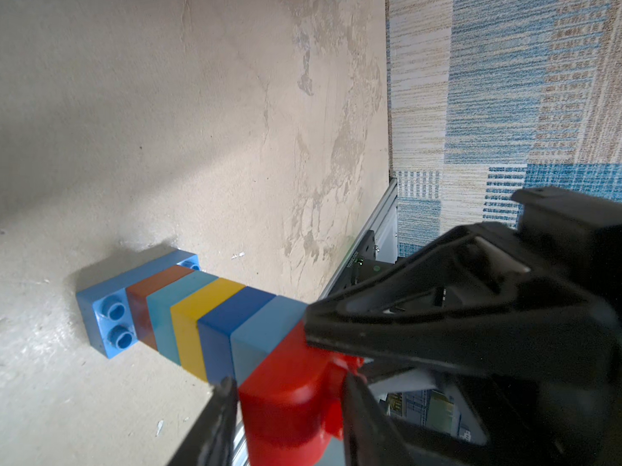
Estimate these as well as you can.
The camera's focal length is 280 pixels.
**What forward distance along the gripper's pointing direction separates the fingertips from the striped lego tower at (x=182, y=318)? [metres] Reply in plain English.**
0.037 m or so.

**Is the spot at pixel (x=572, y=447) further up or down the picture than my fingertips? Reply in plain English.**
The spot at pixel (x=572, y=447) is further down in the picture.

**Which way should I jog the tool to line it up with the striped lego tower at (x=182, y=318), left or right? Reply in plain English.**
Left.

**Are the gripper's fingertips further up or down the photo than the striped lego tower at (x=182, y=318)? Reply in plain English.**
In the photo, the gripper's fingertips appear further down.

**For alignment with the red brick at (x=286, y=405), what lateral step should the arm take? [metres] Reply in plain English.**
About 0.002 m to the left, I think.

